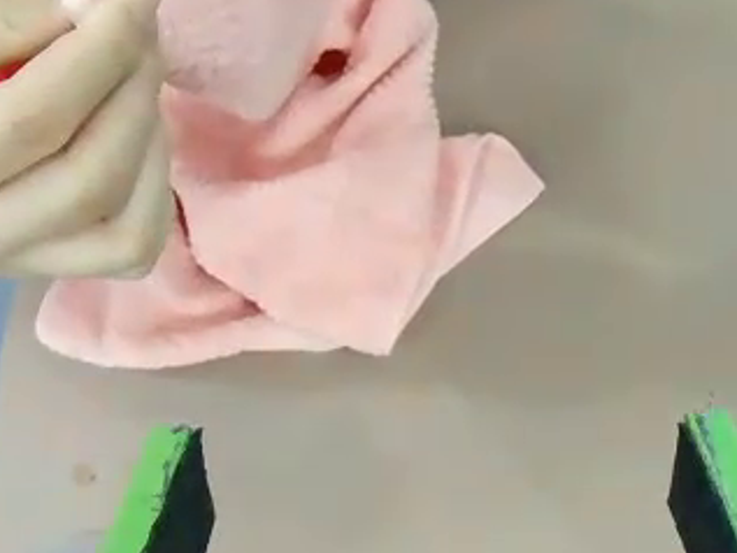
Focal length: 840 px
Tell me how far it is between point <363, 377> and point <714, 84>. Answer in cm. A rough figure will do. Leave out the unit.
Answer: 32
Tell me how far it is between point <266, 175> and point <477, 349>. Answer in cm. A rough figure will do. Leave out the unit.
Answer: 18
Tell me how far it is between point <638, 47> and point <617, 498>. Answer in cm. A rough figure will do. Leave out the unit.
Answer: 31
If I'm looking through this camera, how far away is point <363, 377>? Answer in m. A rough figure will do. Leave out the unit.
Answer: 0.56
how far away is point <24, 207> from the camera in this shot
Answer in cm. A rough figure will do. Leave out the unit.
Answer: 23
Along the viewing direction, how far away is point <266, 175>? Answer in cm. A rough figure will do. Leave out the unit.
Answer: 56
